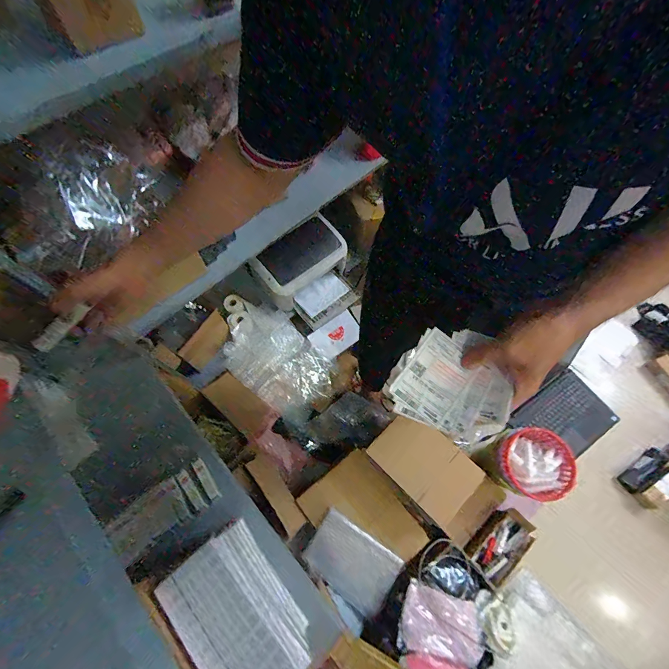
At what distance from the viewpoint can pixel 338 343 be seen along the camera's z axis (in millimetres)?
1376

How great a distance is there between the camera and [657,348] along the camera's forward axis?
147.4cm

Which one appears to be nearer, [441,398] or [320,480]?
[441,398]

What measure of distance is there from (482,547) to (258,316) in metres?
1.112

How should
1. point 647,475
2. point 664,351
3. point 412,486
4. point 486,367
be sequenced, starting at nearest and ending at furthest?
1. point 486,367
2. point 412,486
3. point 647,475
4. point 664,351

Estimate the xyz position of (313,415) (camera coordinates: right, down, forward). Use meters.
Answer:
(-0.078, 0.303, 1.273)

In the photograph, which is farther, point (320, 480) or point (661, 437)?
point (661, 437)

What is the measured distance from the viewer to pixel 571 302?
36.1 cm

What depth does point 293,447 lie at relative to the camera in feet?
3.979

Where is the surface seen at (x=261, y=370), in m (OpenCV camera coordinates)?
(-0.284, 0.139, 1.313)

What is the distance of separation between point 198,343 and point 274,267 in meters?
0.395

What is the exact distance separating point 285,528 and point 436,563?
46.0 cm

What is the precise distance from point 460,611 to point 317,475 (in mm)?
541

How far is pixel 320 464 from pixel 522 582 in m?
0.813

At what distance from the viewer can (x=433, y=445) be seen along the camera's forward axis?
3.436 ft

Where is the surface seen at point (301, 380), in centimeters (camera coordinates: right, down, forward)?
(-12.8, 17.8, 132.0)

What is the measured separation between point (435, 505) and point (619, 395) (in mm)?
1077

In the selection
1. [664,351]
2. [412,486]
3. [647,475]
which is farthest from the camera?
[664,351]

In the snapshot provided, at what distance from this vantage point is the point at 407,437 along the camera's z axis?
1.060 meters

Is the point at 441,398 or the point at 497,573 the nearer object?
the point at 441,398

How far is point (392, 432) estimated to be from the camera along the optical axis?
42.07 inches

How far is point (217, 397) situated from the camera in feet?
4.049

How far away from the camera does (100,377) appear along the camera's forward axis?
2.715 ft
